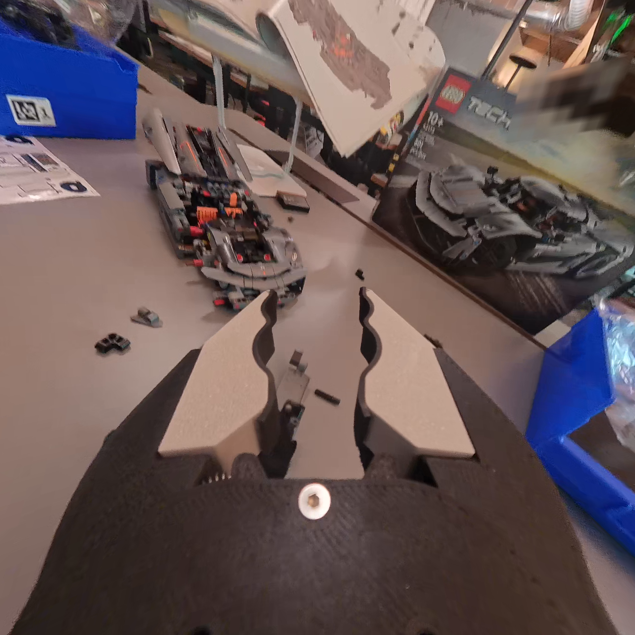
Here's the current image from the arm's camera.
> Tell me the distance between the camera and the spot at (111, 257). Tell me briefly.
Its depth is about 26.5 centimetres.
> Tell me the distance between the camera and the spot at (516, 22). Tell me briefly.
Its depth is about 206.9 centimetres.
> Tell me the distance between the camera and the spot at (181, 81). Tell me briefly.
Its depth is about 271.0 centimetres.
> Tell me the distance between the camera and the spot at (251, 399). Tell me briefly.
Its depth is about 7.4 centimetres.
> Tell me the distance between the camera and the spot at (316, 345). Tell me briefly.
Its depth is about 28.0 centimetres.
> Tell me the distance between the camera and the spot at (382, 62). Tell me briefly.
Its depth is about 42.1 centimetres.
